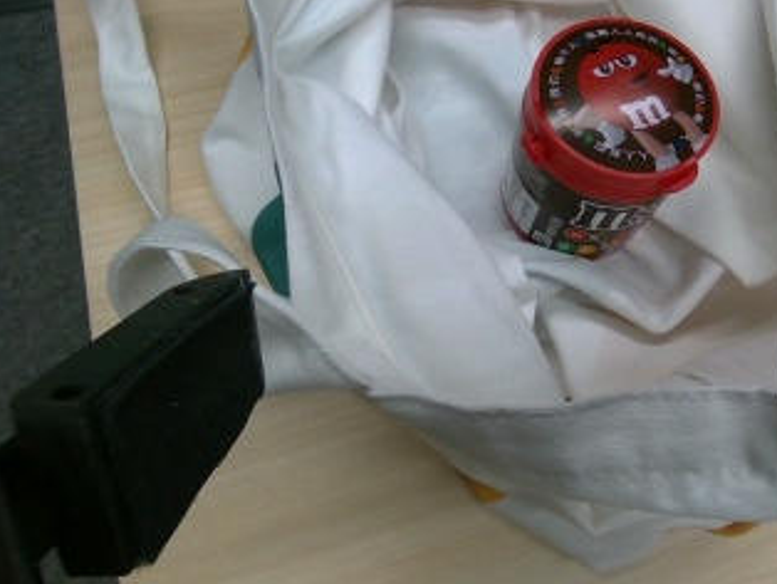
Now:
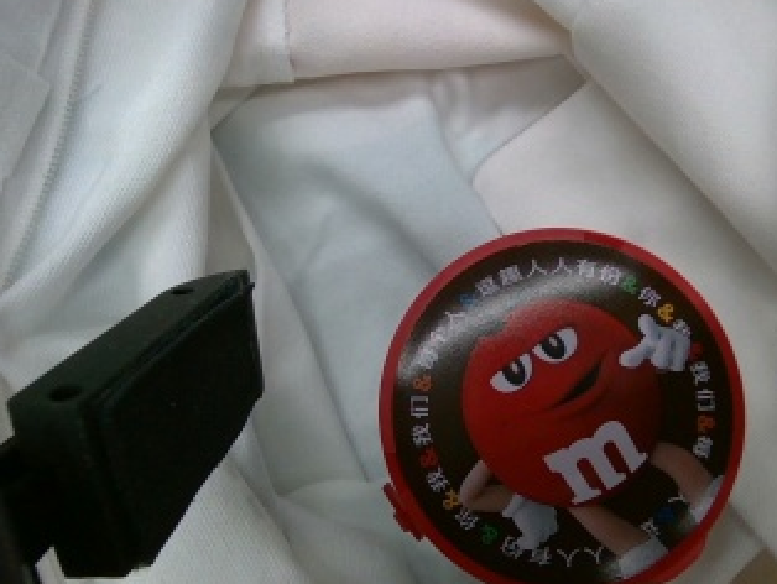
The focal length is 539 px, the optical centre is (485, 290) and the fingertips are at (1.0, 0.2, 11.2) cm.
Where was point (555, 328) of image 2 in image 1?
[625, 53]
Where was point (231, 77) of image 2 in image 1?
out of view
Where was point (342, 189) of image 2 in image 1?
[454, 63]
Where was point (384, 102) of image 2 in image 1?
[487, 21]
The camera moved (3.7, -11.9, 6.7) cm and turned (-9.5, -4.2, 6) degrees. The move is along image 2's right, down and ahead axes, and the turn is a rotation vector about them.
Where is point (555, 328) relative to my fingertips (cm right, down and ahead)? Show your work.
In image 1: (625, 53)
Lens distortion: small
Without the rotation = (625, 53) rotated by (9.5, 4.2, -6) degrees = (650, -88)
Shift in y = -88 − 328 = -416 px
Pixels from centre = -88 − 290 = -378 px
Depth = (focal length × move down − pixels from centre × move ahead) / shift = (539 × (-11.9) − (-378) × 6.7) / (-416) = (-6414.1 − (-2532.6)) / (-416) = -3881.5 / (-416) = 9.3 cm
Right of the camera = (x − centre x) × depth / focal length = (555 − 485) × 9.3 / 539 = 1.2 cm
Down from the camera = (y − centre y) × depth / focal length = (328 − 290) × 9.3 / 539 = 0.7 cm
Offset = (right, down, depth) − fingertips = (1.2, 0.7, 9.3) − (1.0, 0.2, 11.2) = (0.2, 0.5, -1.9) cm
Is that point where the fingertips would close? yes
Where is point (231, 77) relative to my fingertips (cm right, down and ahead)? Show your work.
In image 1: out of view, so can't triangulate
Depth ≈ 16.3 cm
Right of the camera = (x − centre x) × depth / focal length = (231 − 485) × 16.3 / 539 = -7.7 cm
Down from the camera = (y − centre y) × depth / focal length = (77 − 290) × 16.3 / 539 = -6.4 cm
Offset = (right, down, depth) − fingertips = (-7.7, -6.4, 16.3) − (1.0, 0.2, 11.2) = (-8.7, -6.6, 5.1) cm
Is that point where the fingertips would close? no
